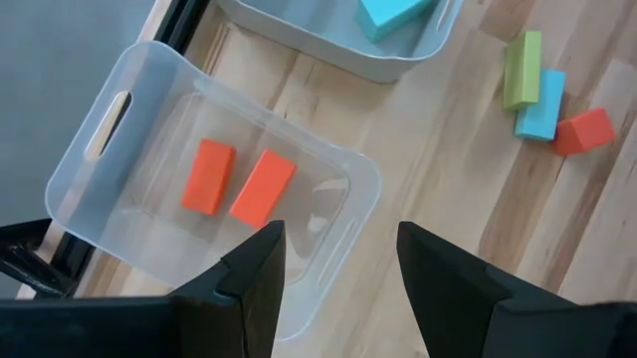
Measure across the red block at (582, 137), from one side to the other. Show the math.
Physical size ≈ 3.2 cm
Opposite edges: (574, 115), (588, 150)
Size in the image = √((588 − 574)² + (150 − 115)²) = 38 px
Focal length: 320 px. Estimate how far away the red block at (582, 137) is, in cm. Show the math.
Depth = focal length × physical size / size in the image = 320 × 3.2 / 38 = 26.9 cm
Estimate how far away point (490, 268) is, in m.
0.073
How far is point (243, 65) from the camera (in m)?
0.294
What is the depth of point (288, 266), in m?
0.293
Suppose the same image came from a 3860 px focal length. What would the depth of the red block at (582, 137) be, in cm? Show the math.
Depth = focal length × physical size / size in the image = 3860 × 3.2 / 38 = 325.1 cm
